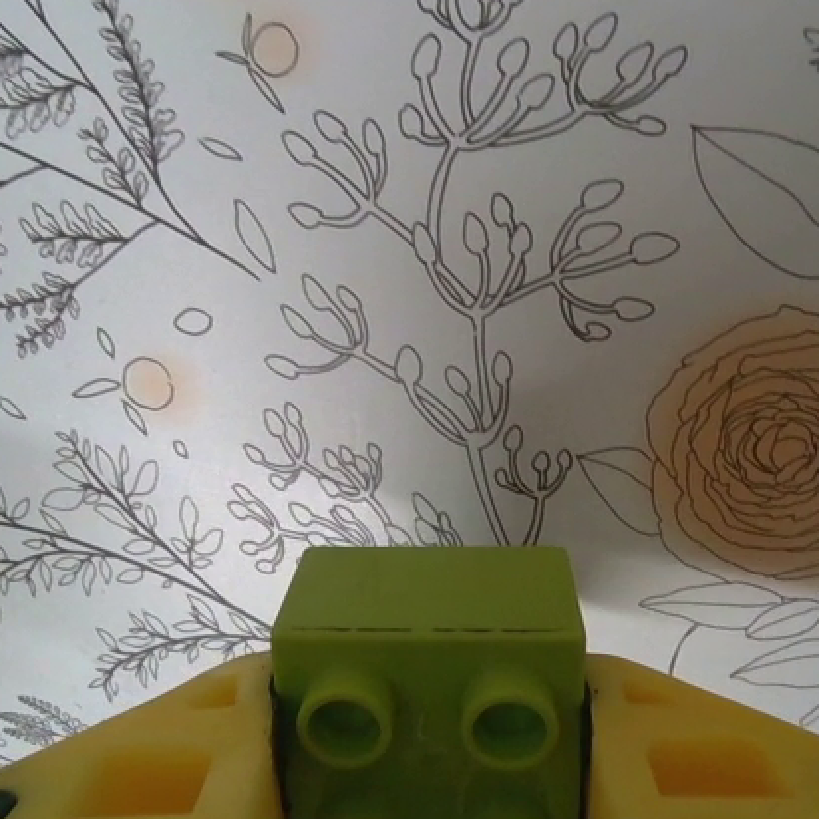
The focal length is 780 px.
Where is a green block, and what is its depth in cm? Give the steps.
Pixel: (430, 662)
Endpoints: (277, 713), (583, 713)
Size in pixels = 583 - 277 = 306 px
Real size: about 3.1 cm
Depth = focal length * real size / size in pixels = 780 * 3.1 / 306 = 7.9 cm
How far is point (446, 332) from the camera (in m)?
0.112
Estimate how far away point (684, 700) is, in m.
0.078
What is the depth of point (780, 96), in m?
0.094
